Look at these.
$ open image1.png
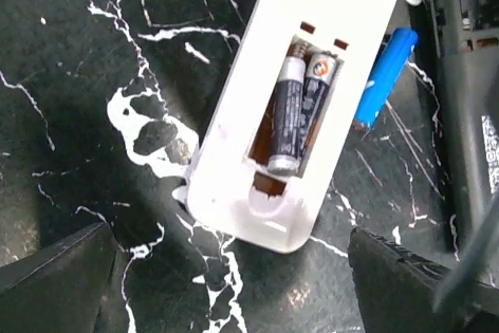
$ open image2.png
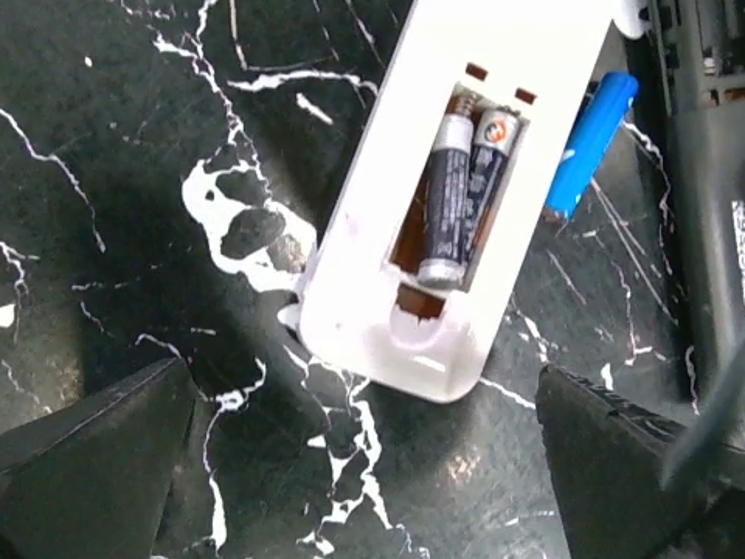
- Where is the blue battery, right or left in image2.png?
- Right.
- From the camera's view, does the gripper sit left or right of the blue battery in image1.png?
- Left.
